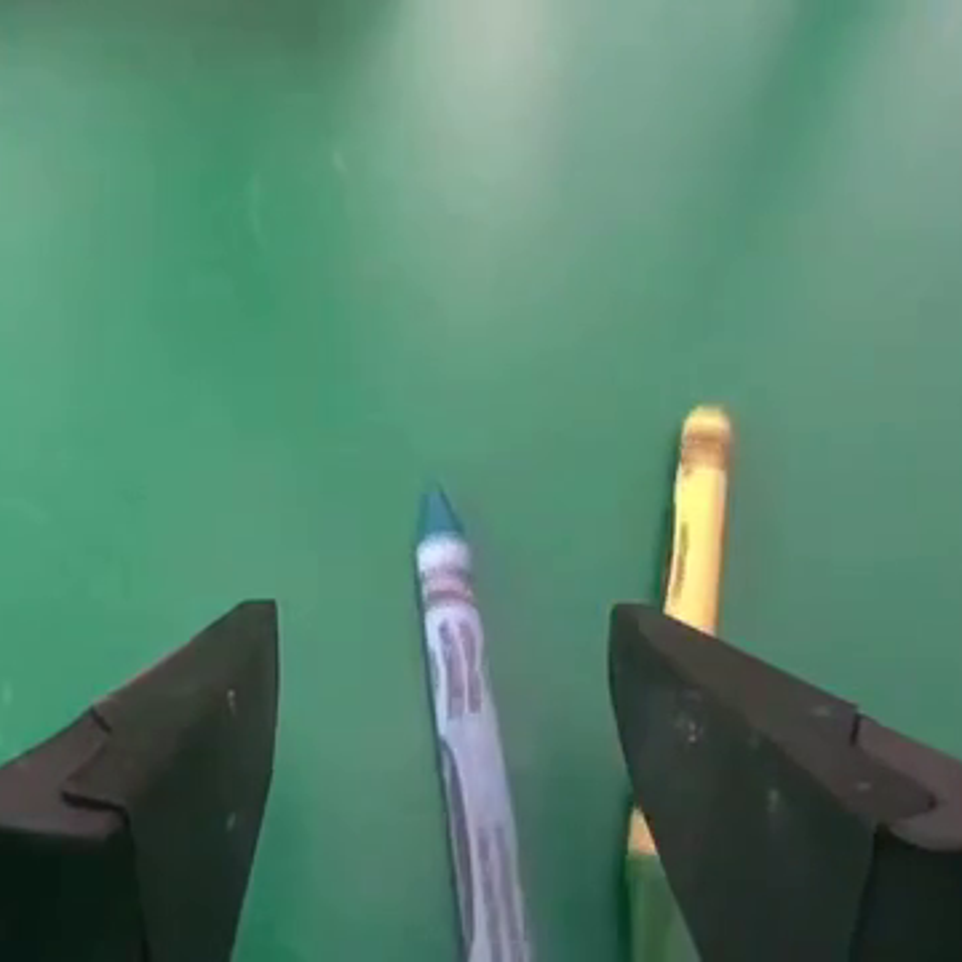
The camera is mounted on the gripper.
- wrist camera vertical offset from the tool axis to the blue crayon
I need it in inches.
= down 0.7
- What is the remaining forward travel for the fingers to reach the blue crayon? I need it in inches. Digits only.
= 0.5
